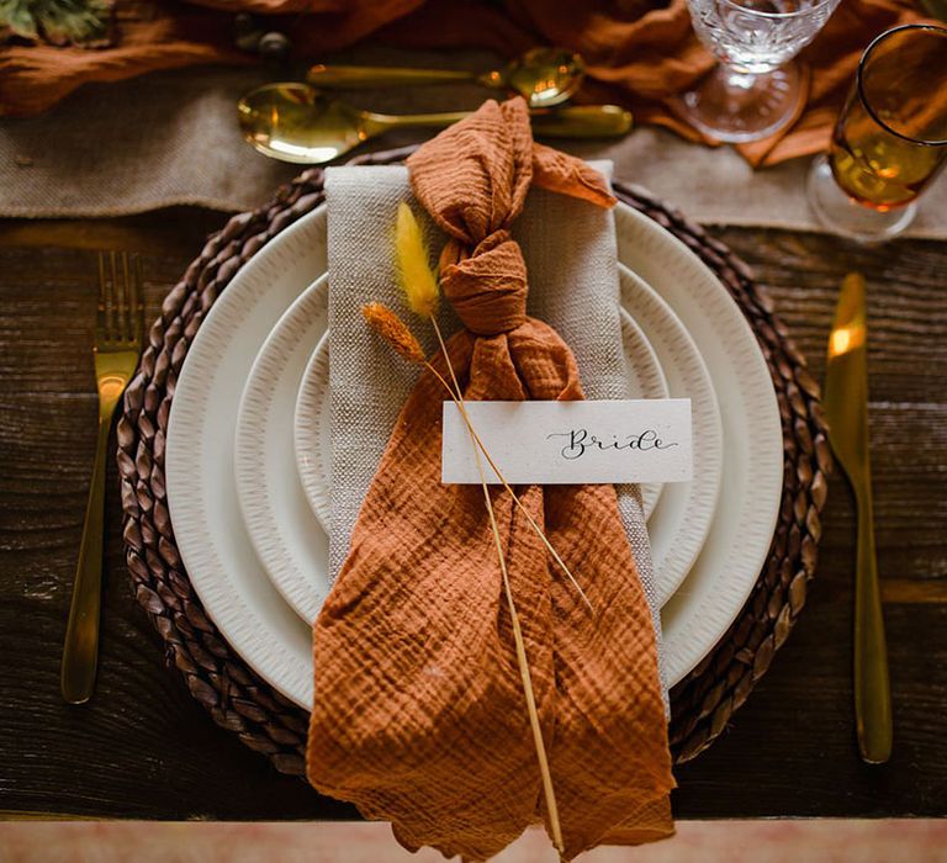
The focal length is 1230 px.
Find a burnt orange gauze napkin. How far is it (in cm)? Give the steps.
Location: (449, 587)
Endpoints: (486, 106), (492, 852)
Span in pixels = √((492 - 486)² + (852 - 106)²) = 746 px
Real span ≈ 30.5 cm
Depth = focal length × real span / span in pixels = 1230 × 30.5 / 746 = 50.3 cm
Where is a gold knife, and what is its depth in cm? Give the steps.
Location: (861, 480)
Endpoints: (846, 276), (879, 761)
Span in pixels = √((879 - 846)² + (761 - 276)²) = 486 px
Real span ≈ 24.2 cm
Depth = focal length × real span / span in pixels = 1230 × 24.2 / 486 = 61.2 cm
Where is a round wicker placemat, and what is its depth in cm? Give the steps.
Location: (286, 718)
Endpoints: (123, 481), (819, 511)
Span in pixels = √((819 - 123)² + (511 - 481)²) = 697 px
Real span ≈ 31.7 cm
Depth = focal length × real span / span in pixels = 1230 × 31.7 / 697 = 55.9 cm
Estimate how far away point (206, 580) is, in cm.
53.7
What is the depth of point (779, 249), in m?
0.66
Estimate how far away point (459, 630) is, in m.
0.49
